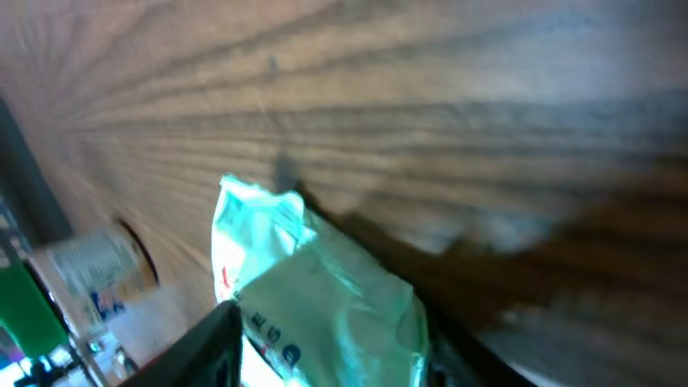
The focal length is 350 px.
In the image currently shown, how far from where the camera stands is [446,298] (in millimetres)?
90

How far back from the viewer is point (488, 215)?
7.4 cm

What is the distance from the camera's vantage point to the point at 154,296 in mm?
299

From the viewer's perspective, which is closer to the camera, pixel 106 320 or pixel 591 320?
pixel 591 320

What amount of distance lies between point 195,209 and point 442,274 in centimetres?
12.8

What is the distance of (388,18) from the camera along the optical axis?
0.071 m

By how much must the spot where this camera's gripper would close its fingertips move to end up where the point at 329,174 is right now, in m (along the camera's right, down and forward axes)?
(-0.003, -0.040, 0.005)

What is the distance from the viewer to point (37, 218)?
0.445 meters

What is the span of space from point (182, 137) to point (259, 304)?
0.095 m

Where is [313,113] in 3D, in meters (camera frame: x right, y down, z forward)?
(-0.007, -0.021, 0.095)

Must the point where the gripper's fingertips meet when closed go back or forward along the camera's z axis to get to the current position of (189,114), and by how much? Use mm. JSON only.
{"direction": "forward", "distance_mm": 43}

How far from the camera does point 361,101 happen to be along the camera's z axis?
0.273ft

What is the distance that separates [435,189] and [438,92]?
22 millimetres

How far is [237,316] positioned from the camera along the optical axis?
8.3 cm

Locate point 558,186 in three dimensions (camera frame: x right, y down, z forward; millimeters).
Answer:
(39, -1, 63)

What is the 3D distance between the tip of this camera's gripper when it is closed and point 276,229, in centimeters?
3.2

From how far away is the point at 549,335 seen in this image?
7.5cm

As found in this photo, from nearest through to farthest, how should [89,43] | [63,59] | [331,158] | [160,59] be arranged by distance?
1. [331,158]
2. [160,59]
3. [89,43]
4. [63,59]

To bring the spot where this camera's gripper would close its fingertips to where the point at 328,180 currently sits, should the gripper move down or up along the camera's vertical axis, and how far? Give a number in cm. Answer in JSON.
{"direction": "up", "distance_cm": 3.8}

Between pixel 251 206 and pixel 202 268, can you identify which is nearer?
pixel 251 206

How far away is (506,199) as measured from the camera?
0.229 ft

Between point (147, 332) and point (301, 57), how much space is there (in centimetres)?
41.3

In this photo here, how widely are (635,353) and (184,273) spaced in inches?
8.69

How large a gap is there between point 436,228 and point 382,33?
4.6 centimetres

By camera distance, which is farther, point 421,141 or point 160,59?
point 160,59

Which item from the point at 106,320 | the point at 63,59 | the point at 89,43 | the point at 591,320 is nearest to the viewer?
the point at 591,320

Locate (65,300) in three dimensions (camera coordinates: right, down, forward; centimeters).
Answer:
(-17.8, 7.0, 22.3)
